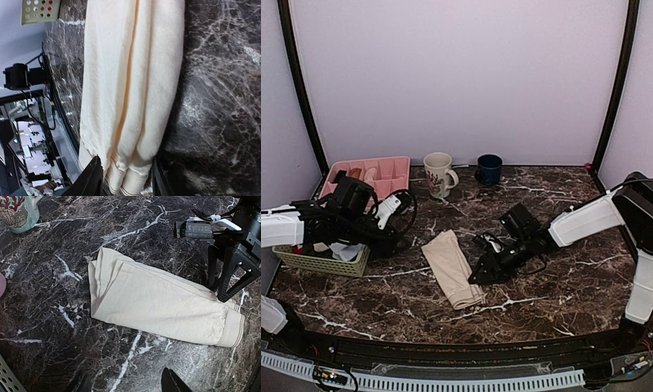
In this photo, of the underwear at column 160, row 302 and the spot at pixel column 170, row 390, the more distant one is the underwear at column 160, row 302.
In this photo, of the spot at pixel column 207, row 201 and the spot at pixel column 13, row 371, the more distant one is the spot at pixel column 207, row 201.
In this photo, of the spot at pixel column 54, row 239 and the spot at pixel column 97, row 384, the more distant one is the spot at pixel column 54, row 239.
The 3D distance between the underwear at column 160, row 302 and the spot at pixel column 54, row 239 comes to 216 millimetres.
The distance of the spot at pixel column 13, row 371 from the spot at pixel column 89, row 334 is about 137 millimetres.
